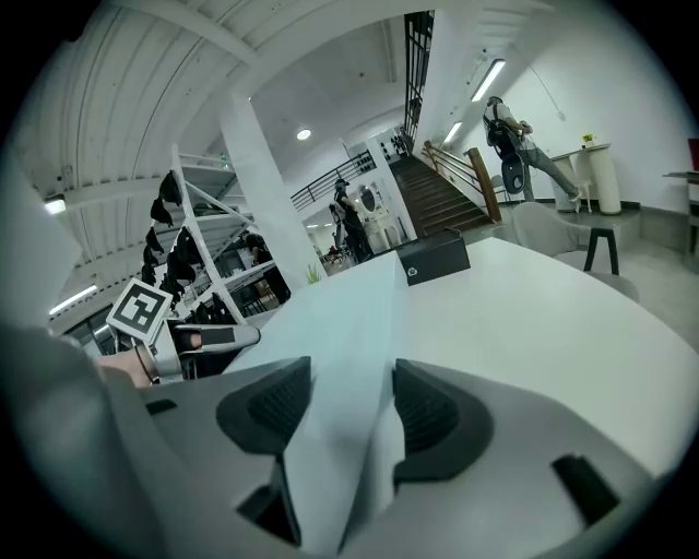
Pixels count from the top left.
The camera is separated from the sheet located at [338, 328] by 12.8 centimeters.
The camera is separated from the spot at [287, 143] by 485.1 centimeters.
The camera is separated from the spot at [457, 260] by 31.6 centimeters.
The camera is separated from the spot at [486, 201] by 222.5 centimeters.
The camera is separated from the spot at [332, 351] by 11.2 centimeters.
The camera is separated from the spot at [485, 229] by 225.0 centimeters.
